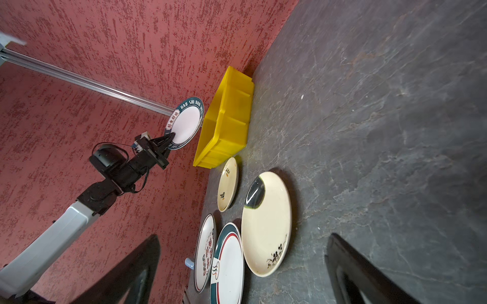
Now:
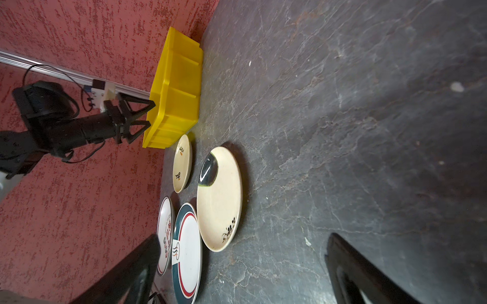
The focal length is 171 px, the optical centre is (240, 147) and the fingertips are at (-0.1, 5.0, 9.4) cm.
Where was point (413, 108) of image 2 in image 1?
out of view
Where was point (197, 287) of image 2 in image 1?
out of view
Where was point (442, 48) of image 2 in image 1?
out of view
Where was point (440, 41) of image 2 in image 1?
out of view
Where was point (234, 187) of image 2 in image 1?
[282, 212]
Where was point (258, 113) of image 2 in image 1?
[310, 143]
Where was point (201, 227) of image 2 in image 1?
[244, 249]
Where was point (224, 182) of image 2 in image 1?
[271, 207]
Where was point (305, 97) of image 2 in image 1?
[363, 130]
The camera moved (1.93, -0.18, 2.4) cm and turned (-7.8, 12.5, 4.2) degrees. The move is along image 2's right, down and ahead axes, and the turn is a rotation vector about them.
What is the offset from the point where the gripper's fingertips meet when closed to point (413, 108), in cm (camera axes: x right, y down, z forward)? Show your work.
Match in image 1: out of view, so can't triangulate
Depth ≈ 10.8 cm
Right of the camera = (x − centre x) × depth / focal length = (413 − 240) × 10.8 / 171 = 10.9 cm
Down from the camera = (y − centre y) × depth / focal length = (108 − 147) × 10.8 / 171 = -2.5 cm
From the fingertips = (right, down, depth) − fingertips = (10.9, -2.5, 10.8) − (-0.1, 5.0, 9.4) = (11.0, -7.5, 1.4) cm
If I closed now, would that point be between the fingertips? no
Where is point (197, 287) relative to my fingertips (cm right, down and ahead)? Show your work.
Match in image 1: out of view, so can't triangulate
Depth ≈ 28.2 cm
Right of the camera ≈ -7.1 cm
Down from the camera ≈ 21.6 cm
From the fingertips = (right, down, depth) − fingertips = (-7.1, 21.6, 28.2) − (-0.1, 5.0, 9.4) = (-7.0, 16.6, 18.8) cm
If I closed now, would that point be between the fingertips? no
